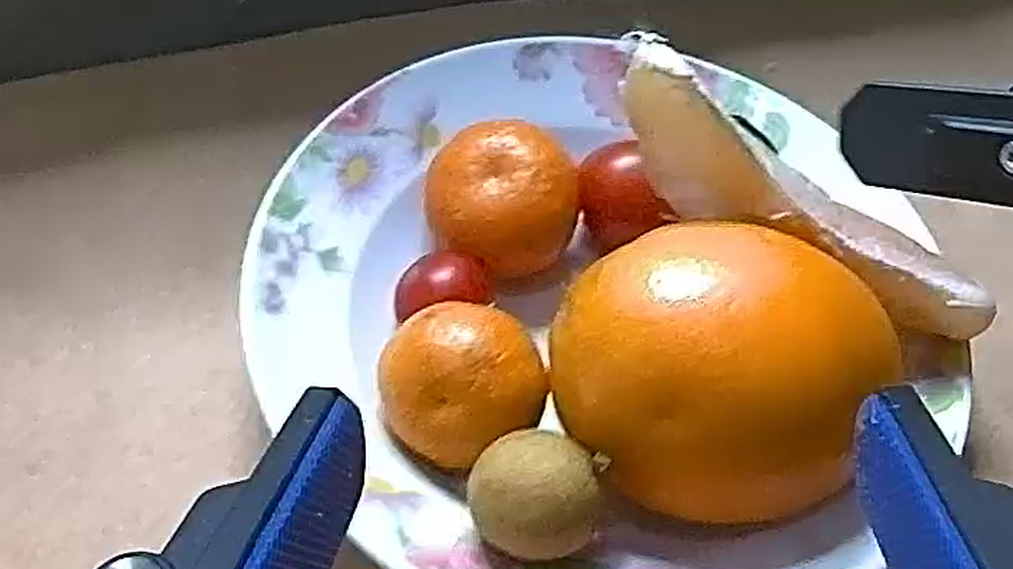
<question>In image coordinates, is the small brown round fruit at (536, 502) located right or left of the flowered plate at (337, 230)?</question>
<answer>Right</answer>
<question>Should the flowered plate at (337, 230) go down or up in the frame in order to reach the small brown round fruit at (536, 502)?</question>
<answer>Down</answer>
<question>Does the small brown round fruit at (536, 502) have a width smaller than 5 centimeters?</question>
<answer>Yes</answer>
